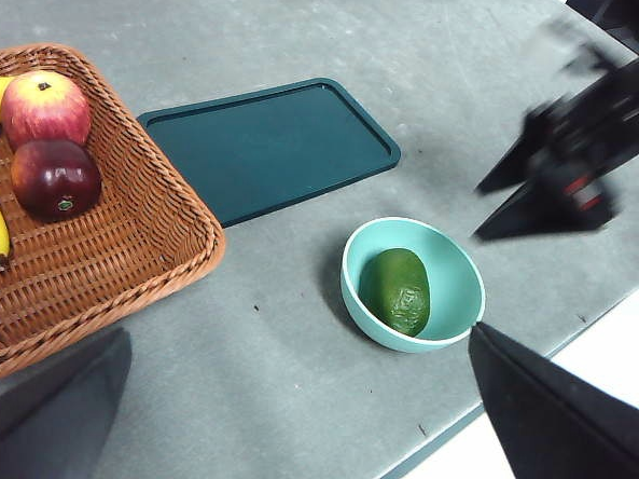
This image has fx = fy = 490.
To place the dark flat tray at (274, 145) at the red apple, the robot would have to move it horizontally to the left in the image.
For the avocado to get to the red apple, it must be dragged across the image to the left.
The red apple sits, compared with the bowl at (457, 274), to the left in the photo.
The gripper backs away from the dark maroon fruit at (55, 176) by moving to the right.
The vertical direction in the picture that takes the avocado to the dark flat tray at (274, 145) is up.
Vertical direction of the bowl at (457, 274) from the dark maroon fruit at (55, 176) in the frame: down
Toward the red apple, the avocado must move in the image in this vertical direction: up.
